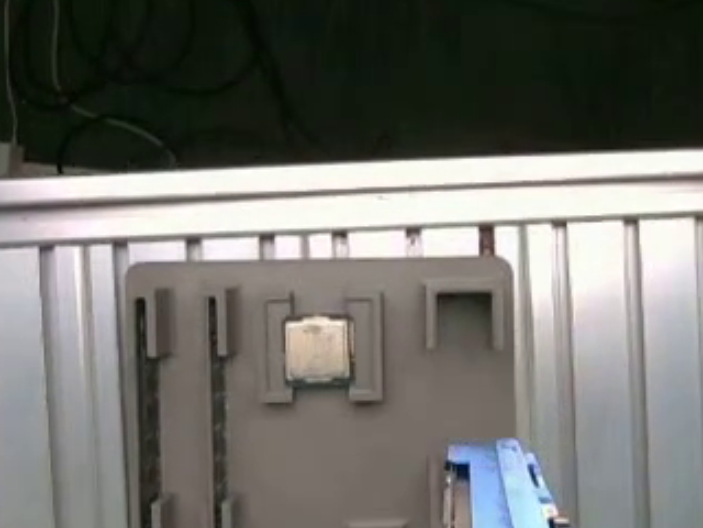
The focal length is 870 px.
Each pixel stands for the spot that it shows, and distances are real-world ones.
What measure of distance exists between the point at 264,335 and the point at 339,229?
0.228 feet

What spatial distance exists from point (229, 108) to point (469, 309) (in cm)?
94.9

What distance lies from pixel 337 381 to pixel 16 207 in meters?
0.20

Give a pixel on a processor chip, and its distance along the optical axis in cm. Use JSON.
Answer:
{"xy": [319, 346], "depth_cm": 45.8}

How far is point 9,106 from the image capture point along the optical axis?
138.2 centimetres

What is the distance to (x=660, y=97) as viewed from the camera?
1.29 metres

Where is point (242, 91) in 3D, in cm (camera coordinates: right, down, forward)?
(-15.9, -25.7, 134.6)

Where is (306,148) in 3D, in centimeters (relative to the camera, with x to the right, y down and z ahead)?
(-6.4, -17.2, 133.4)

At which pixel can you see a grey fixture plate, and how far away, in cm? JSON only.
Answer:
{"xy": [201, 498], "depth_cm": 47.1}

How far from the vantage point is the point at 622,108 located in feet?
4.25

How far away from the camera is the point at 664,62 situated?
4.238 ft

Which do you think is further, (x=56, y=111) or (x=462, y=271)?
(x=56, y=111)

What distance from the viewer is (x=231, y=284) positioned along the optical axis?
0.47m

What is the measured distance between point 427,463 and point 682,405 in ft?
0.48

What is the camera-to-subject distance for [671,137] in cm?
129.0

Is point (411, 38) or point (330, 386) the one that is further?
point (411, 38)

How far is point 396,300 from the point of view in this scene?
46.6 centimetres

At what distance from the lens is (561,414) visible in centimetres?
46.8

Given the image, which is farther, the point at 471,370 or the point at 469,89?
the point at 469,89
